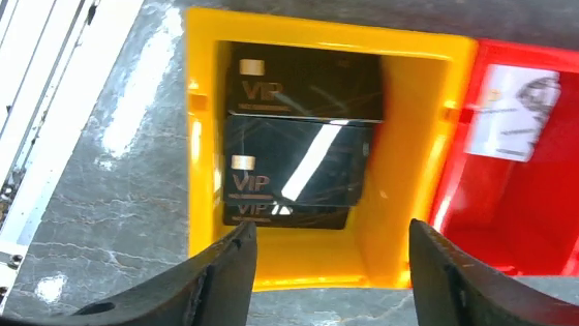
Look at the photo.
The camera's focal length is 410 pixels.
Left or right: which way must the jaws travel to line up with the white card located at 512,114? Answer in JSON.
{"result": "right"}
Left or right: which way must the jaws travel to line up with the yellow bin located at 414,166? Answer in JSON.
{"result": "right"}
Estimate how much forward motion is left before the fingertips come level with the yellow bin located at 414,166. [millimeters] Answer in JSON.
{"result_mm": 58}
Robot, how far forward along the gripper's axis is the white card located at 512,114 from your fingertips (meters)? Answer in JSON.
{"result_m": 0.123}
